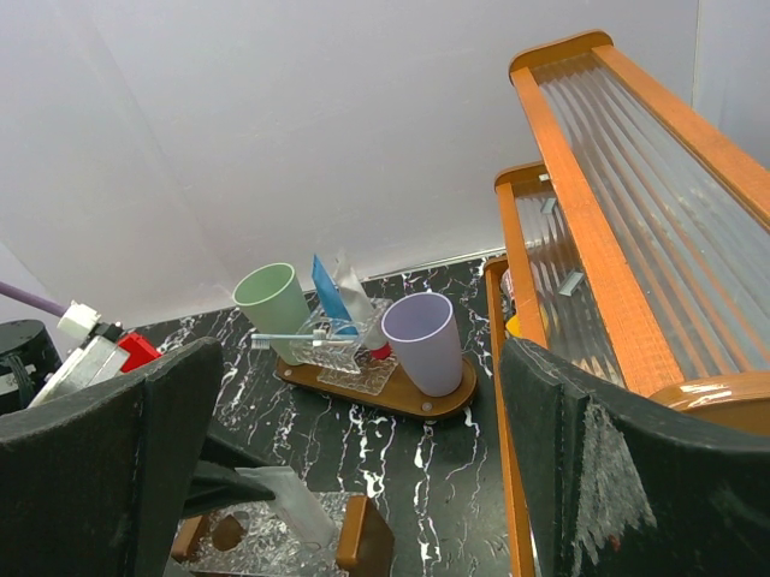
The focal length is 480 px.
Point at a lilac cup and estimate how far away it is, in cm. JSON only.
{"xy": [418, 325], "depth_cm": 54.0}
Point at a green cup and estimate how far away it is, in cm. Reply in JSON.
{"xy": [271, 299], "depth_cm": 58.5}
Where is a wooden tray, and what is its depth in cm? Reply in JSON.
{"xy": [400, 397], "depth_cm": 56.4}
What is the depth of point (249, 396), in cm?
69.1
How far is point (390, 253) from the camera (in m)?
0.840
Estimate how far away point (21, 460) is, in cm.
6.3
